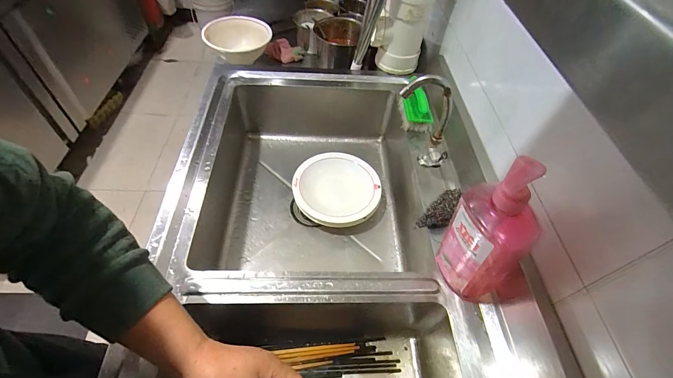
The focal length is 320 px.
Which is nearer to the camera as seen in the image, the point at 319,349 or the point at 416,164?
the point at 319,349

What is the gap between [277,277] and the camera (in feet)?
1.654

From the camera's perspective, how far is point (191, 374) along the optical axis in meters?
0.329

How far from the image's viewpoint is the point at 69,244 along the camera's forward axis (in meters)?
0.314

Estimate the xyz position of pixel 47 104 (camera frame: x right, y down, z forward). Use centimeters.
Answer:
(-125.9, -36.9, 141.0)

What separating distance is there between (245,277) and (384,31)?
653 mm

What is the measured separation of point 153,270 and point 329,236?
0.451m

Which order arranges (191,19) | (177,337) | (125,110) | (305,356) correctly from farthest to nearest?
(191,19), (125,110), (305,356), (177,337)

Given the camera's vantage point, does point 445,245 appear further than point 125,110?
No

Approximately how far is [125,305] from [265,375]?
0.531ft

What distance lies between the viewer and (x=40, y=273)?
1.019ft

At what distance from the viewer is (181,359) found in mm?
331

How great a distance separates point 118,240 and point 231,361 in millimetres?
178

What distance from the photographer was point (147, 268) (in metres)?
0.356

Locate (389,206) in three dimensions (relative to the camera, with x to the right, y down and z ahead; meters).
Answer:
(0.134, 0.045, 0.813)

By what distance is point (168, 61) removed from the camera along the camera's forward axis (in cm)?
226.4

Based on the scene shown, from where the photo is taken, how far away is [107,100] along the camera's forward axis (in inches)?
74.24

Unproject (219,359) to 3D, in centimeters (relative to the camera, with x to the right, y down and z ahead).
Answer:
(-12.4, 18.0, 34.1)

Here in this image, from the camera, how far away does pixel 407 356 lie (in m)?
0.613

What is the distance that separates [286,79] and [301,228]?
0.385 meters

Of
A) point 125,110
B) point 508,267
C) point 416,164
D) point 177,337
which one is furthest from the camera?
point 125,110

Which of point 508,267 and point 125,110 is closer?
point 508,267

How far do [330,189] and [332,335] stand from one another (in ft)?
1.053
